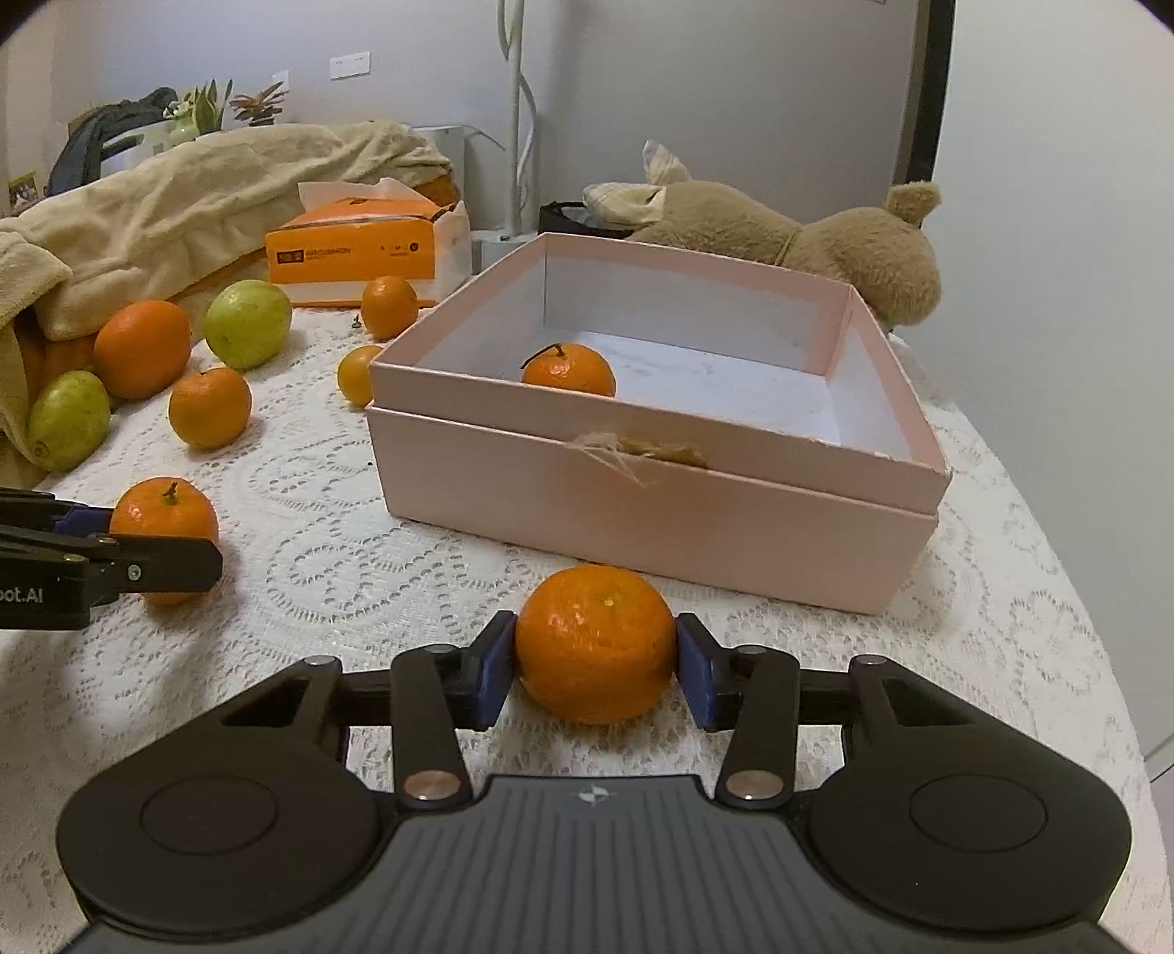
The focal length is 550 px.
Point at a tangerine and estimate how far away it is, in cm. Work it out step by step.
Location: (593, 634)
Opposite edges: (515, 644), (675, 644)
Size in the image = 675 − 515 = 160 px
Actual size ≈ 3.6 cm
Depth = focal length × actual size ÷ size in the image = 550 × 3.6 ÷ 160 = 12.4 cm
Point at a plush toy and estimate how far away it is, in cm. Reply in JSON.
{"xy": [874, 249], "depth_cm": 28.6}
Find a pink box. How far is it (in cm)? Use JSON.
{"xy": [764, 369], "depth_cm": 32.5}
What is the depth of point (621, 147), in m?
1.527
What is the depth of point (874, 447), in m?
0.216
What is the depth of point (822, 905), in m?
0.037
